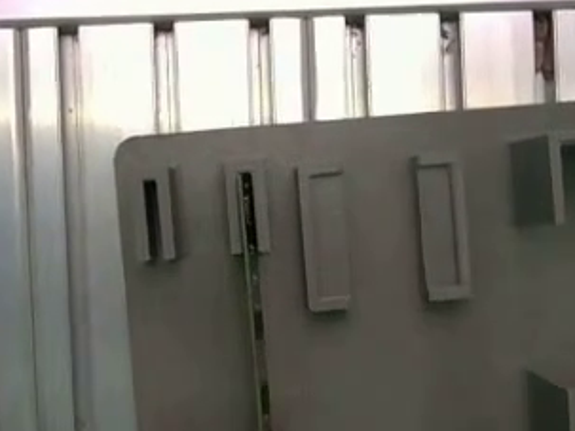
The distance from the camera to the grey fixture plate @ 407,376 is 31 cm.
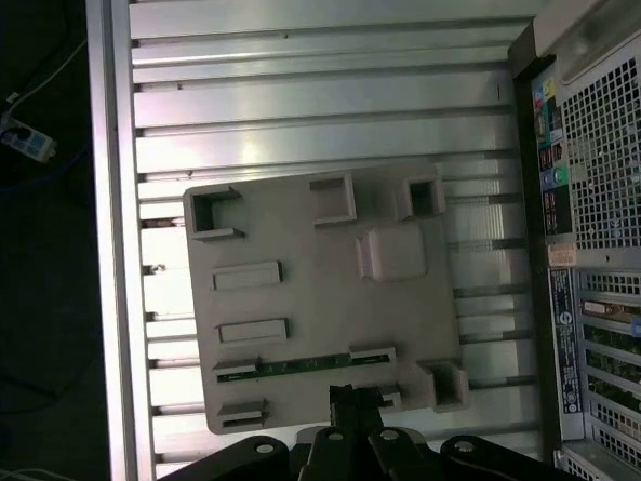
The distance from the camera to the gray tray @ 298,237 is 36 cm.
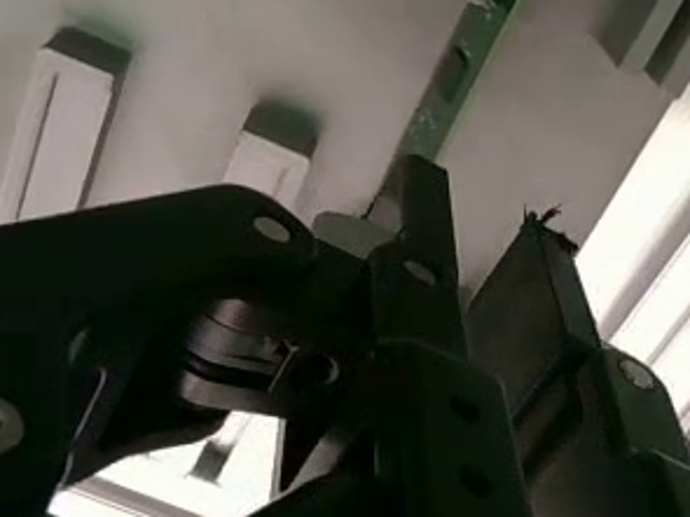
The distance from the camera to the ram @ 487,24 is 20 cm.
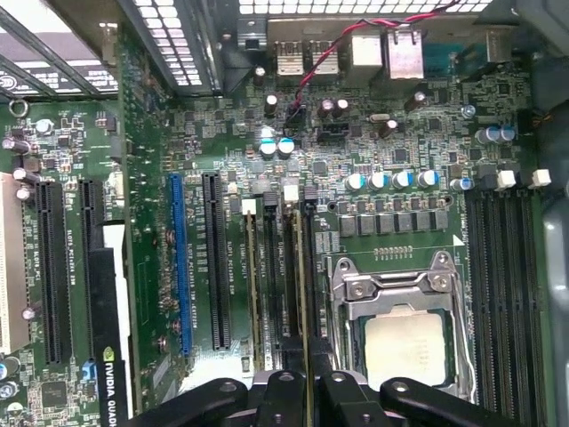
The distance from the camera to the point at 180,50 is 14 cm.
